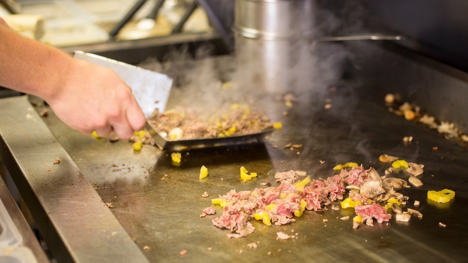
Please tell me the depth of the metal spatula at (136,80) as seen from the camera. It's roughly 44 inches from the lens.
